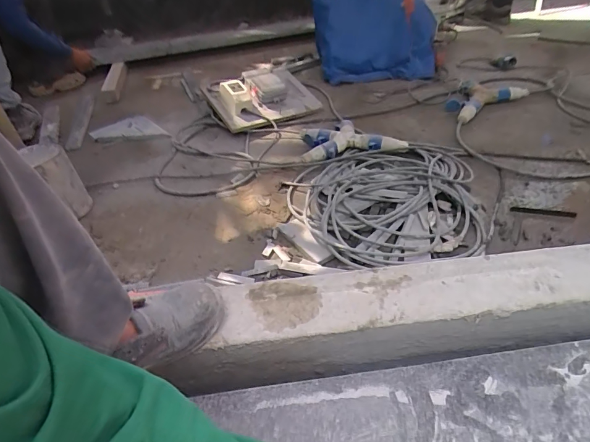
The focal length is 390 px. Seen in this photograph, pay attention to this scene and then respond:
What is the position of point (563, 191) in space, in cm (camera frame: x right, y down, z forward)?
(74.3, -8.3, 107.0)

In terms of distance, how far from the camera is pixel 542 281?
607mm

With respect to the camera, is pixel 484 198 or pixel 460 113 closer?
pixel 484 198

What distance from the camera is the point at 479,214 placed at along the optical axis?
3.338 feet

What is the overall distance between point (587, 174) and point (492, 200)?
326 mm

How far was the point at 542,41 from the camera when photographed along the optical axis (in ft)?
7.055

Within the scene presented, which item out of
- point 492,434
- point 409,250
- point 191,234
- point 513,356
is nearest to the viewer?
point 492,434

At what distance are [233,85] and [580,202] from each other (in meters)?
1.165

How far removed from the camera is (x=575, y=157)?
45.32 inches

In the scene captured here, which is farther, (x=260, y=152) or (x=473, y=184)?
(x=260, y=152)

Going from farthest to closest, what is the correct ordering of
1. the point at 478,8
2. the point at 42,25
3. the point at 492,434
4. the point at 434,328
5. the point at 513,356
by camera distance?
the point at 478,8
the point at 42,25
the point at 434,328
the point at 513,356
the point at 492,434

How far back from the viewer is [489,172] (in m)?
1.158

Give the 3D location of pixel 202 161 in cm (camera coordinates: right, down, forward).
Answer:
(-31.7, -20.5, 133.3)

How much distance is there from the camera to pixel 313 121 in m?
1.454

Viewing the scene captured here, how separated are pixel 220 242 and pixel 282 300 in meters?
0.445

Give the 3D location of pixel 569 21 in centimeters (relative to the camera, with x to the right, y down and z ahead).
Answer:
(154.2, -112.2, 217.0)

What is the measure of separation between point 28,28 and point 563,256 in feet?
7.628

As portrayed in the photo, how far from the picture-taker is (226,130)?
143.0 centimetres

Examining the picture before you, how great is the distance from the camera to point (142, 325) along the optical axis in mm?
505

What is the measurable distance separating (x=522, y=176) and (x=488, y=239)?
0.322 m

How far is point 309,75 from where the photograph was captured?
179.4 centimetres

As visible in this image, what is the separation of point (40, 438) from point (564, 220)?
3.712 feet

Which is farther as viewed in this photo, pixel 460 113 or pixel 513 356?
pixel 460 113
